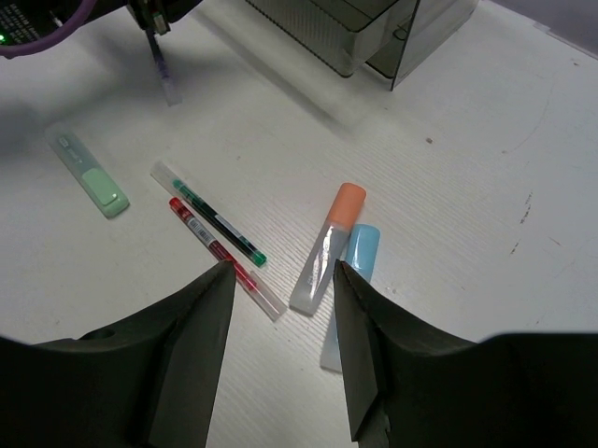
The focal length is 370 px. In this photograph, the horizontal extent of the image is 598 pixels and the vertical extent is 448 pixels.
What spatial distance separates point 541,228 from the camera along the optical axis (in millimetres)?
324

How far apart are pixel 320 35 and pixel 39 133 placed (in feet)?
0.95

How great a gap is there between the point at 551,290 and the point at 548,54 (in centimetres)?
27.9

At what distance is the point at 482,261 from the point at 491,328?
5.6cm

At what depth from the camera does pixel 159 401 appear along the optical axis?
0.07m

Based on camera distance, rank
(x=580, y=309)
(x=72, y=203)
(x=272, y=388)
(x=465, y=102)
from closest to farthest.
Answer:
(x=272, y=388)
(x=580, y=309)
(x=72, y=203)
(x=465, y=102)

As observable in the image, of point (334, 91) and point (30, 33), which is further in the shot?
point (334, 91)

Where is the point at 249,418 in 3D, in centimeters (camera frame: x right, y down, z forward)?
(-3.6, 13.8, 26.5)

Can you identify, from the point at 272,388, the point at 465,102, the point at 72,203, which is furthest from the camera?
the point at 465,102

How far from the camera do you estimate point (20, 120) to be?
367 millimetres

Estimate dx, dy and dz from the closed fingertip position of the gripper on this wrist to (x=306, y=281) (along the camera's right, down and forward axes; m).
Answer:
(0.012, 0.025, 0.148)

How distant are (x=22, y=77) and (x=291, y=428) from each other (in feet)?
1.46

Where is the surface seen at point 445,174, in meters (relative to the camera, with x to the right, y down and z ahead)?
(0.138, -0.053, 0.345)

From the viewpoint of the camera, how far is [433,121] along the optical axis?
36.9 centimetres

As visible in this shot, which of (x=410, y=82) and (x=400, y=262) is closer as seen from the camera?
(x=400, y=262)

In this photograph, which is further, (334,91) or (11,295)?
(334,91)

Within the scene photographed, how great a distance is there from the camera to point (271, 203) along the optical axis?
0.33 m

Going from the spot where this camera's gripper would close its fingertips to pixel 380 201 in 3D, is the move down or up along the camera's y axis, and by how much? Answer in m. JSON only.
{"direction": "up", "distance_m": 0.043}

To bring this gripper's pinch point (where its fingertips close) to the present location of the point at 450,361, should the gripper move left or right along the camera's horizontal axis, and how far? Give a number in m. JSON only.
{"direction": "right", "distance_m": 0.024}

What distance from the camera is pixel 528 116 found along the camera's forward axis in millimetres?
374

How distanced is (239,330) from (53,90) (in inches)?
12.83

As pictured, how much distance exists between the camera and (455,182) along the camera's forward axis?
342mm

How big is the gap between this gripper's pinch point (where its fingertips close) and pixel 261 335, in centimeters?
15.5

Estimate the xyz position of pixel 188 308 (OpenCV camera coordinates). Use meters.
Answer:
(-0.029, 0.020, 0.094)

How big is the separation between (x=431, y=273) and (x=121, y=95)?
0.35m

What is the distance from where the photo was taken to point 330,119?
1.212 feet

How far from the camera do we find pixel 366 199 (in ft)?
1.10
